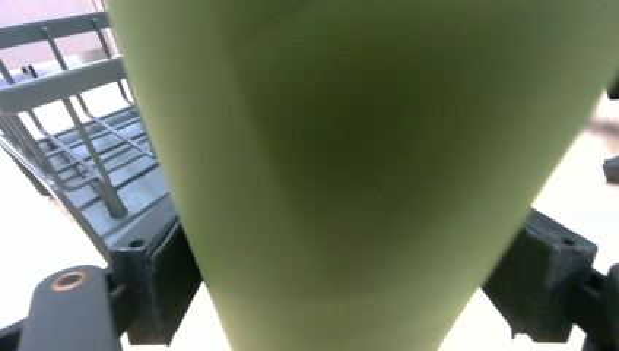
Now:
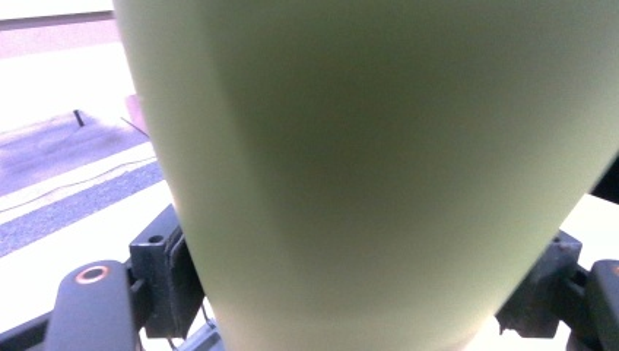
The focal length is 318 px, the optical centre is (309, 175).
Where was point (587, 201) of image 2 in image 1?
hidden
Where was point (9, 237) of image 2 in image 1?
out of view
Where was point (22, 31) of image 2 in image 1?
out of view
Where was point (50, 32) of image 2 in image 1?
out of view
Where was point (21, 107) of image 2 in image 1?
out of view
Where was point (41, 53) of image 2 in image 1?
out of view
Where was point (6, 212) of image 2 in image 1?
out of view
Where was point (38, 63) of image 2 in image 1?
out of view
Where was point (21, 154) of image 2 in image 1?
out of view
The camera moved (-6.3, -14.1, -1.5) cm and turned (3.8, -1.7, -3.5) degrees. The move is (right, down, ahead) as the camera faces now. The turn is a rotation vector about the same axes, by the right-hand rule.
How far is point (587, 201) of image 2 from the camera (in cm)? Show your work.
Match in image 1: hidden, so can't triangulate
Depth ≈ 44.1 cm
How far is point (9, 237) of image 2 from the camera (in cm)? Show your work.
Match in image 1: out of view, so can't triangulate
Depth ≈ 121.3 cm
